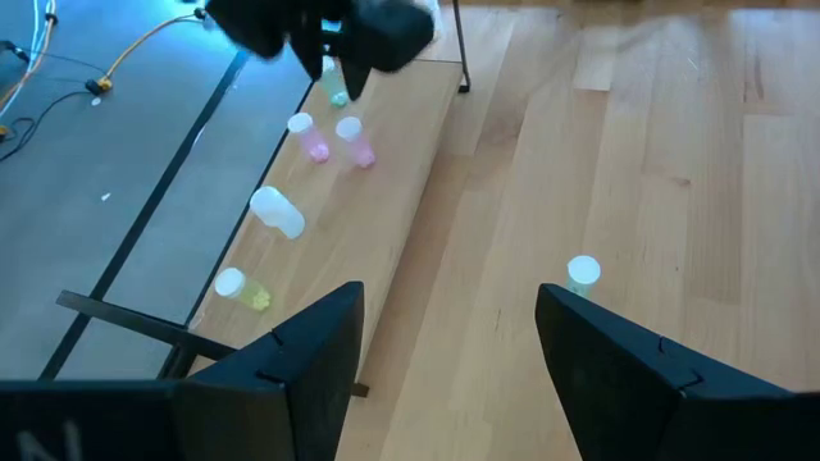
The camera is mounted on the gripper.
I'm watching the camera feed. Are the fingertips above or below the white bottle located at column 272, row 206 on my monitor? below
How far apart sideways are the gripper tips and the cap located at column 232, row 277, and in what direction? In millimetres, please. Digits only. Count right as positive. -177
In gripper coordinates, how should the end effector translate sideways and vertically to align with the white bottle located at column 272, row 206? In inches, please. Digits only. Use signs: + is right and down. (-6.0, 2.3)
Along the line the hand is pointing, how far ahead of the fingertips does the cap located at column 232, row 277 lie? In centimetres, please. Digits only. 24.6
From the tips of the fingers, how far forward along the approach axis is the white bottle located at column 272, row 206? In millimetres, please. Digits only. 298
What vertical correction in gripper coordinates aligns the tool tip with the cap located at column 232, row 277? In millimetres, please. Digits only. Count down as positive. 111
